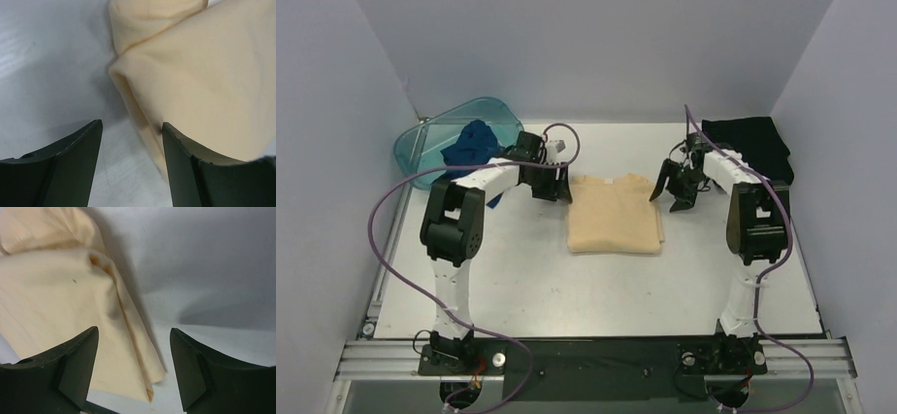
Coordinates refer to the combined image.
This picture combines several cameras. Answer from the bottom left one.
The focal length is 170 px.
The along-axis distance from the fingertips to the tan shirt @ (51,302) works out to 44 millimeters.
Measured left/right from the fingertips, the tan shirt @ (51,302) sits 91 millimeters left.
